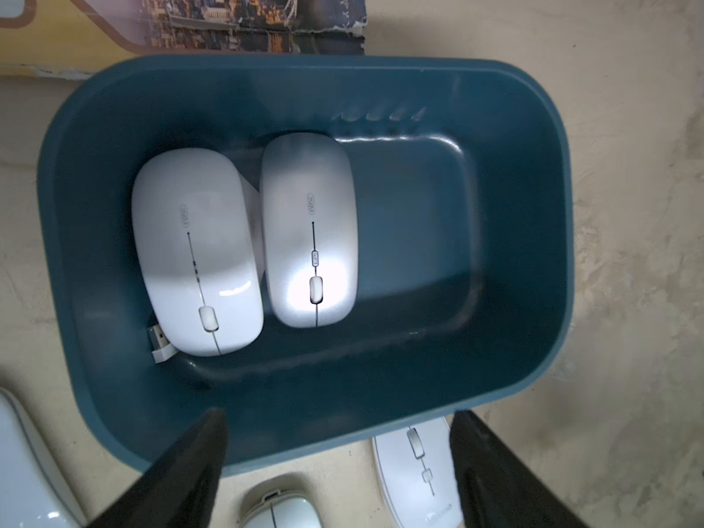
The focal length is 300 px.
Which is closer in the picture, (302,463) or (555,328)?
(555,328)

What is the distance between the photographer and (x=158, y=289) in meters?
0.139

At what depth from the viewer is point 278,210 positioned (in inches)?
6.36

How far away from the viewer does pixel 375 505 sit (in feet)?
0.740

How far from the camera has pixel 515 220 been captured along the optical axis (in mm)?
197

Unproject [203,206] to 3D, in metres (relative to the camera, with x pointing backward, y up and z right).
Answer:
(-0.142, 0.027, -0.073)

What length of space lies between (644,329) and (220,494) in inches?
15.18

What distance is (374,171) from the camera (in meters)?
0.196

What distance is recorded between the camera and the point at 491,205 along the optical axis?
212mm

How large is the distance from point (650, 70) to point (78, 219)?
0.425 m

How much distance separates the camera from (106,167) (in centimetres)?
12.5

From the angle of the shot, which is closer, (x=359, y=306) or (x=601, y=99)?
(x=359, y=306)

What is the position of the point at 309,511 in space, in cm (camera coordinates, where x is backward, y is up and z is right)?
(-20.2, -15.5, -2.9)

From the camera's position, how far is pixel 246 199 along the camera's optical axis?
17.0cm

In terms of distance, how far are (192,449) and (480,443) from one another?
0.074 metres

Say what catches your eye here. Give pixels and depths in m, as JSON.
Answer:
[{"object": "white mouse", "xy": [196, 256], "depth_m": 0.142}]

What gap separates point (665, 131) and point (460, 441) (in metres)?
0.353

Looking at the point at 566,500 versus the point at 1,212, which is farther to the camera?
the point at 566,500
